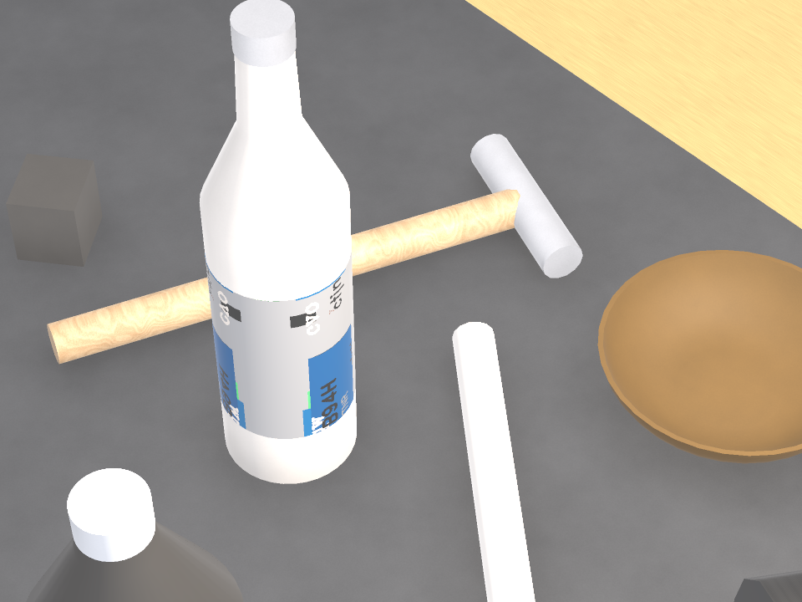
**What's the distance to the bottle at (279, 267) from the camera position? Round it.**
96 centimetres.

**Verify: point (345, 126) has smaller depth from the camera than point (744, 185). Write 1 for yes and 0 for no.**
1

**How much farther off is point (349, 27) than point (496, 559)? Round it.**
Roughly 34 centimetres farther from the camera.

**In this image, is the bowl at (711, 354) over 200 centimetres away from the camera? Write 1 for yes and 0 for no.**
0

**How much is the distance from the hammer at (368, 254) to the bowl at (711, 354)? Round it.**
About 22 centimetres.

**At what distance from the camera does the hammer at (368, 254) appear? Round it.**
Maybe 118 centimetres.

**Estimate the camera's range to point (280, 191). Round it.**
Looks like 94 centimetres.

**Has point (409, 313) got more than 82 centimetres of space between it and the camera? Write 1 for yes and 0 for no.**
1

